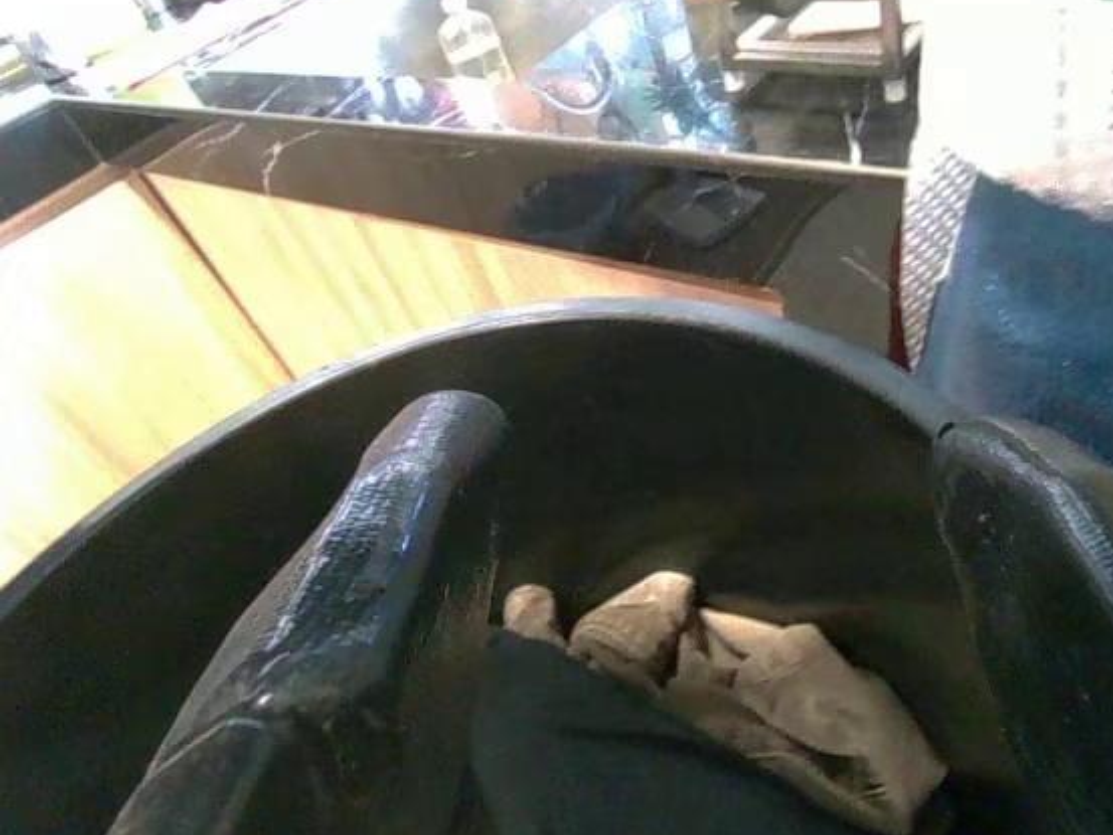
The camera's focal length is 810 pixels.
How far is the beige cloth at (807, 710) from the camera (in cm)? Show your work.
Real span ≈ 13.2 cm
Edge pixels: (618, 594), (934, 788)
Span in the image = √((934 - 618)² + (788 - 594)²) = 371 px
Distance from the camera = focal length · real span / span in the image = 810 · 13.2 / 371 = 28.8 cm
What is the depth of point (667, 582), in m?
0.32
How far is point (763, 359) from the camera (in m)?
0.21
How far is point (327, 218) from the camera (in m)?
0.86
